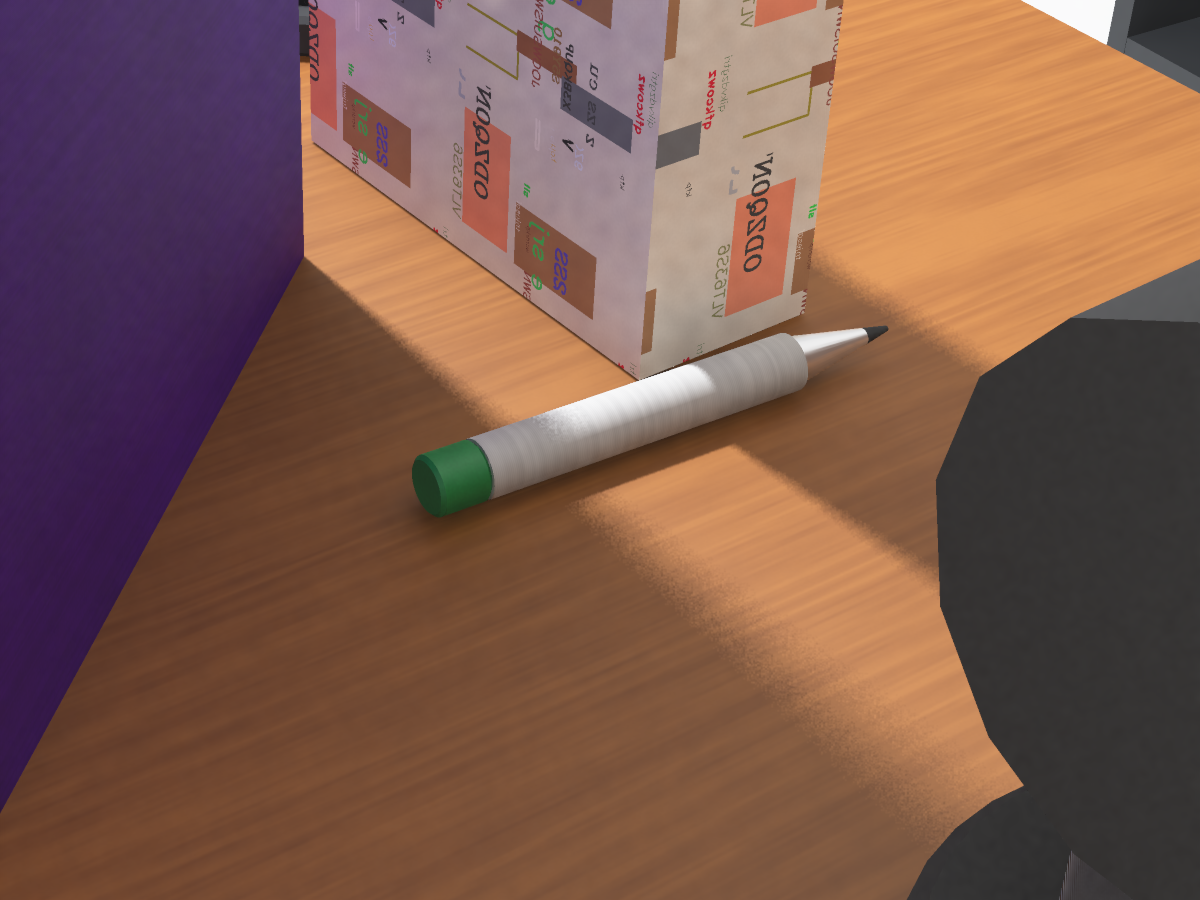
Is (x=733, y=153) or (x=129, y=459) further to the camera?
(x=733, y=153)

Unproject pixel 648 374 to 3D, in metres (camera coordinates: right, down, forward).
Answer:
(0.013, -0.020, 0.606)

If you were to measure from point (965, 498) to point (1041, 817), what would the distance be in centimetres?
11.6

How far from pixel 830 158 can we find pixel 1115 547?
40.6cm

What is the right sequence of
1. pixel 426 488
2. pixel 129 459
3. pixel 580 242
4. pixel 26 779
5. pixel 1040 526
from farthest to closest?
pixel 580 242
pixel 426 488
pixel 129 459
pixel 26 779
pixel 1040 526

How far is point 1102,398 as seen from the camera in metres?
0.309

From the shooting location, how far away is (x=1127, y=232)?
2.241 ft

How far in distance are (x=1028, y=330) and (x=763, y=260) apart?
0.262ft

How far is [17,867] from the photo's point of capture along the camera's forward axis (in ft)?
1.493

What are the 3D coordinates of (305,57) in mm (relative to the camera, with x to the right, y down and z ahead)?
(-95, -126, 746)

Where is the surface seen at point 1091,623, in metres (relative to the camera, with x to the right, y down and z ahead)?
(0.069, 0.024, 0.326)

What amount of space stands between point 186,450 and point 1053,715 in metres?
0.279

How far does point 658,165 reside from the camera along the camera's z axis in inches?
22.36

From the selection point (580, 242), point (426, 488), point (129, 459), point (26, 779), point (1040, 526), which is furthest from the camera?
point (580, 242)

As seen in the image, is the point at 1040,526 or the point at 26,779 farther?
the point at 26,779

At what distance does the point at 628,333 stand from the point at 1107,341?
0.990 feet

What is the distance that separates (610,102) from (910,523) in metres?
0.127

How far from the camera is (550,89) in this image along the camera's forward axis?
1.942ft

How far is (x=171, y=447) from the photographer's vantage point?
1.796 feet

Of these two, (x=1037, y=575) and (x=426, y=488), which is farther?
(x=426, y=488)

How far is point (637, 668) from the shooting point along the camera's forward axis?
513 millimetres

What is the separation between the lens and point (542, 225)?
0.616 meters

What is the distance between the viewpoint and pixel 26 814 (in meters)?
0.467
